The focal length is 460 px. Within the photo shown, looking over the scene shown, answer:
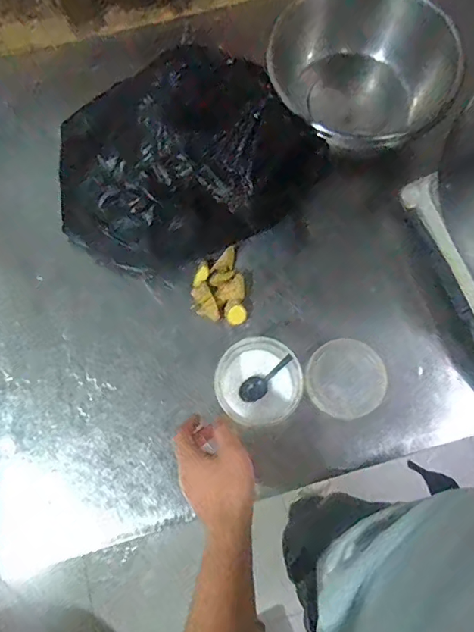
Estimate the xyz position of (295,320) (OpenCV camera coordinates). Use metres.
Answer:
(0.087, 0.007, 0.683)

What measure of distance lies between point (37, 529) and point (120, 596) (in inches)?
35.52

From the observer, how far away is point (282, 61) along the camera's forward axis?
68.9cm

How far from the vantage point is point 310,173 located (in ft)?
2.162

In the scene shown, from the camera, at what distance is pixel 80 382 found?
2.153 ft

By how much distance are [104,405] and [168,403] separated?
0.090 meters

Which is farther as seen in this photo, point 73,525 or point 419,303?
point 419,303

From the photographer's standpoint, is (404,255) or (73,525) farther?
(404,255)

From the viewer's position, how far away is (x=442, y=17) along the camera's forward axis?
0.649m

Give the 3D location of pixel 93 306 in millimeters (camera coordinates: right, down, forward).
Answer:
(-212, -14, 681)

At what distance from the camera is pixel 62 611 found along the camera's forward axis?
4.249ft

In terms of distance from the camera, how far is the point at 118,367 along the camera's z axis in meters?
0.663

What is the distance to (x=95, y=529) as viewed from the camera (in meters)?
0.605

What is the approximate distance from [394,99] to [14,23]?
636 millimetres

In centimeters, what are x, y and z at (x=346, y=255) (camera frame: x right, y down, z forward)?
(16.4, -9.0, 69.3)

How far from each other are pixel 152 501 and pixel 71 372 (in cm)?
21.3

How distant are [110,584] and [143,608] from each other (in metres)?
0.117

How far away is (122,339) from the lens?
2.207 feet

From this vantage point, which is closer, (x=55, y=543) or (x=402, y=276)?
(x=55, y=543)

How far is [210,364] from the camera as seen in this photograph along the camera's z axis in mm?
668

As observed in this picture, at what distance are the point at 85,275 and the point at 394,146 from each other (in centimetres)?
48.5
